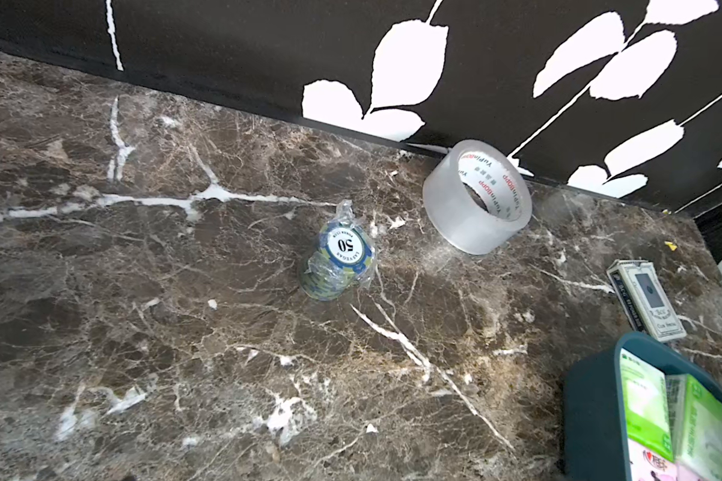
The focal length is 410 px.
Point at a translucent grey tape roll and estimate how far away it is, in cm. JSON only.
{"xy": [475, 167], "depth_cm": 42.4}
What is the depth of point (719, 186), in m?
0.637
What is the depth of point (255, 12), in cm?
32.2
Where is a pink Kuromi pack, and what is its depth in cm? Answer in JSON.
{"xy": [651, 470], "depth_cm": 29.5}
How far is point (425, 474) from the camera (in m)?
0.286
